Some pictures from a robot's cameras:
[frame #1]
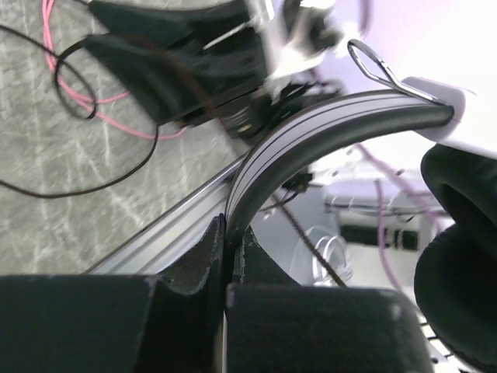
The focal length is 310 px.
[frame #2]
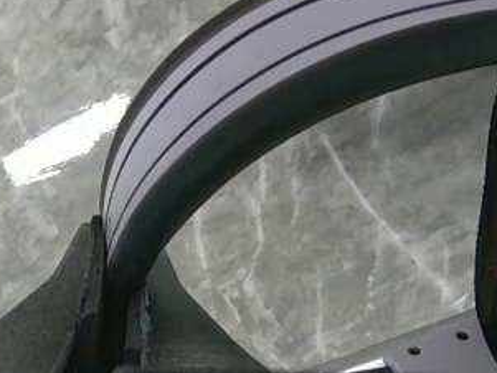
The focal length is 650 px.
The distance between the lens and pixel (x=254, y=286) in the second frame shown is 0.32 m.
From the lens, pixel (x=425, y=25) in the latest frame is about 0.10 m away.
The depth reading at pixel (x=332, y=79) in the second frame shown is 0.10 m.
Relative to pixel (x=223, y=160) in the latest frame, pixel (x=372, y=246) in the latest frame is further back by 0.22 m.
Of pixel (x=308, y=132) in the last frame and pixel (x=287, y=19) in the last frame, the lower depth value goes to pixel (x=287, y=19) in the last frame.
